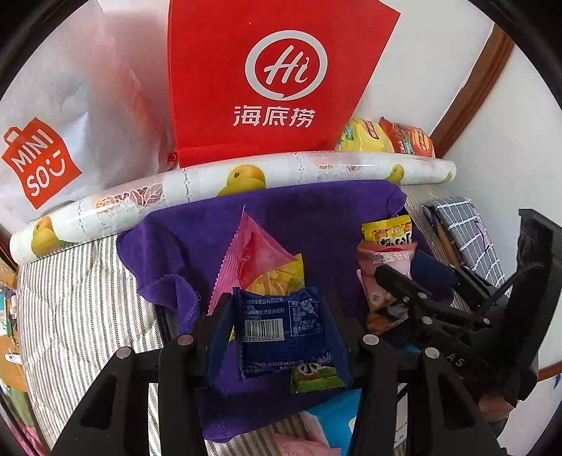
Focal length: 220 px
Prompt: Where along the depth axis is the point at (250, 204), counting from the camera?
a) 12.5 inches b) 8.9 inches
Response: b

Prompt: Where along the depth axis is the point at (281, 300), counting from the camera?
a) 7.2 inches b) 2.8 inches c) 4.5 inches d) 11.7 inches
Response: c

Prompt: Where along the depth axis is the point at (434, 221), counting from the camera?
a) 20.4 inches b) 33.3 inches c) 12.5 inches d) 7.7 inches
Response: c

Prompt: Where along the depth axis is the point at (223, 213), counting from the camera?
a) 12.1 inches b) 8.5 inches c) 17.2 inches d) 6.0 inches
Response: b

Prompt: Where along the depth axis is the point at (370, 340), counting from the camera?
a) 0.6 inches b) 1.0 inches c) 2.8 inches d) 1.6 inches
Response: c

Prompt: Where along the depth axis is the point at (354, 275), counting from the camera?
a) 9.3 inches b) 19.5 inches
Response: a

